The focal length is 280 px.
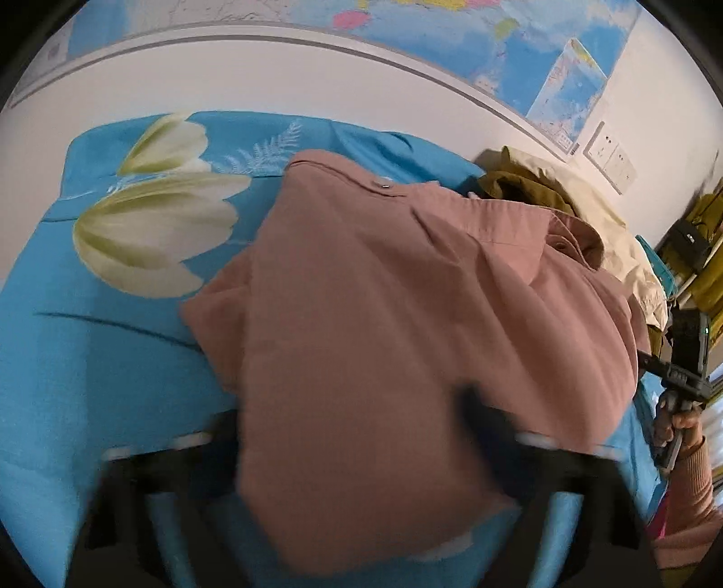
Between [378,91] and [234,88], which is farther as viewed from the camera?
[378,91]

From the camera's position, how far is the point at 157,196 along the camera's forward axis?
171 millimetres

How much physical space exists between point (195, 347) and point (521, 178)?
0.386 m

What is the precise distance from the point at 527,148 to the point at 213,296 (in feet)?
1.514

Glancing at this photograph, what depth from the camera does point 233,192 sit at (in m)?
0.201

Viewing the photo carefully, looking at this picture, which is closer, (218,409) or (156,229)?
(218,409)

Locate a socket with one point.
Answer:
(609, 153)

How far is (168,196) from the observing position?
0.175 metres

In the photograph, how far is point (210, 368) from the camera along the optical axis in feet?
0.385

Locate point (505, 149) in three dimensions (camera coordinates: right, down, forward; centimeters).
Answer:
(20.4, -23.0, 30.7)

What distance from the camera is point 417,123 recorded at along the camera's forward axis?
0.948 ft

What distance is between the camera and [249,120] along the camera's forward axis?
230 mm

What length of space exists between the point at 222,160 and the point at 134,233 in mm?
153

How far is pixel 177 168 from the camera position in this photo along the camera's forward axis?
226 millimetres

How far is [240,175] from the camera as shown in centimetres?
21.8

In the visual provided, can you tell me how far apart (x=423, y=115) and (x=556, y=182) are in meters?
0.201

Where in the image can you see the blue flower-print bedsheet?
(91, 362)

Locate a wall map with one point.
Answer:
(497, 35)

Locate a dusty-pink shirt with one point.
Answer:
(406, 294)

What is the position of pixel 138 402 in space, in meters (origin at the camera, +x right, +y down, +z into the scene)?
(-0.104, 0.043, 0.093)

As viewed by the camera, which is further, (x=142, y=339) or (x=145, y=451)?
(x=142, y=339)
